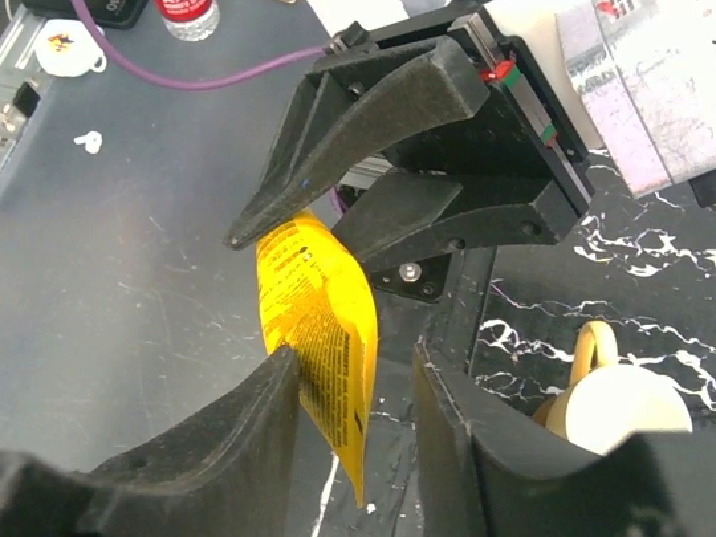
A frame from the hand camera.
the spot at pixel <8, 138> depth: 25.3 inches
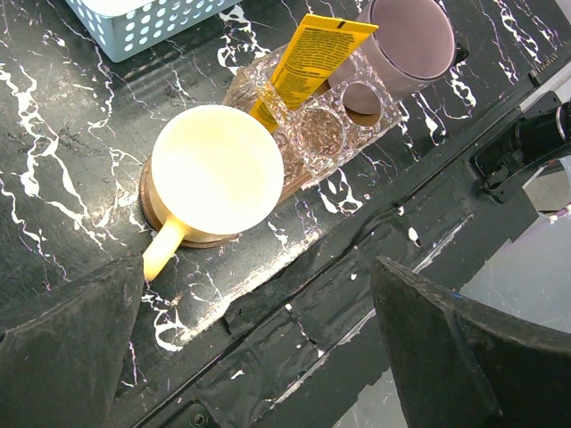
the spot at pixel <147, 46> depth: 13.8 inches
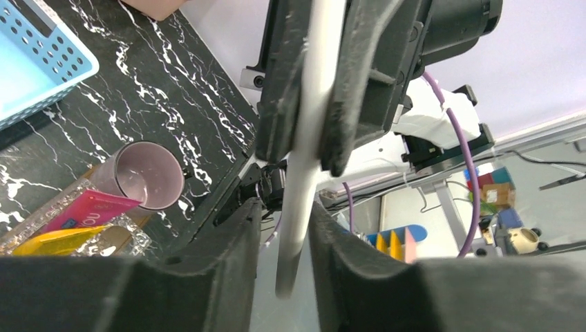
the spot at pixel <573, 213> depth: 98.1 inches
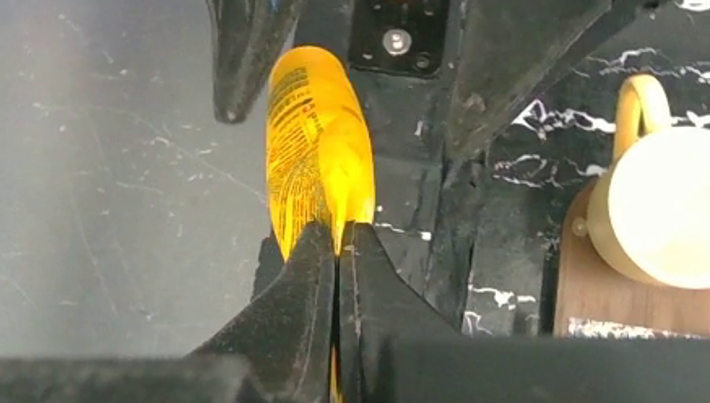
the spot at pixel <69, 38> depth: 21.6 inches
